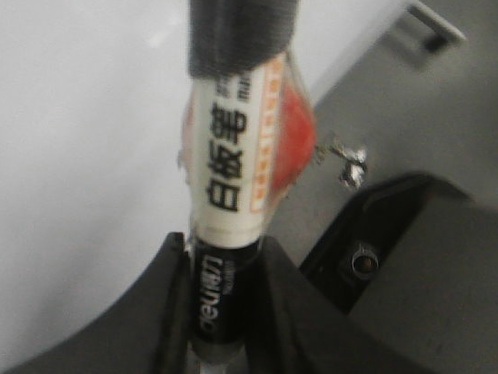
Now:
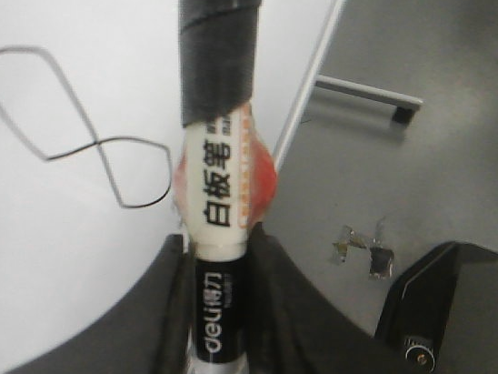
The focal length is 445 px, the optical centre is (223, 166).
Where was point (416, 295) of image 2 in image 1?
[378, 212]
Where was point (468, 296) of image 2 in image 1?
[431, 228]
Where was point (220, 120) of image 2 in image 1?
moved
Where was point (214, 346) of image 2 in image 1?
moved
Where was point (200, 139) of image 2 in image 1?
moved
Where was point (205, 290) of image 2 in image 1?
moved
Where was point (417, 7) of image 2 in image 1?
out of view
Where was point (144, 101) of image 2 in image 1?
out of view
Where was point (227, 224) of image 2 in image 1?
moved
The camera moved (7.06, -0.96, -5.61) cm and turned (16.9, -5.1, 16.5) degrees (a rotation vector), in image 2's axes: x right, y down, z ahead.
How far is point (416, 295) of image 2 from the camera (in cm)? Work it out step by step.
Same point in image 1: (378, 212)
Lens distortion: small
Without the rotation = (378, 212) rotated by (-16.9, 5.1, -16.5) degrees = (463, 297)
Parallax in x = 463 − 416 = 47 px
Pixels from centre = 463 − 223 = 240 px
Depth = (focal length × move right − pixels from centre × move ahead) ÷ parallax = (445 × 7.06 − 240 × (-5.61)) ÷ 47 = (3141.7 − (-1346.4)) ÷ 47 = 4488.1 ÷ 47 = 95.5 cm
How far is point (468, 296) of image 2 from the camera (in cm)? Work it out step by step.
Same point in image 1: (431, 228)
Lens distortion: small
Without the rotation = (431, 228) rotated by (-16.9, 5.1, -16.5) degrees = (529, 298)
Parallax in x = 529 − 468 = 61 px
Pixels from centre = 529 − 223 = 306 px
Depth = (focal length × move right − pixels from centre × move ahead) ÷ parallax = (445 × 7.06 − 306 × (-5.61)) ÷ 61 = (3141.7 − (-1716.66)) ÷ 61 = 4858.36 ÷ 61 = 79.6 cm
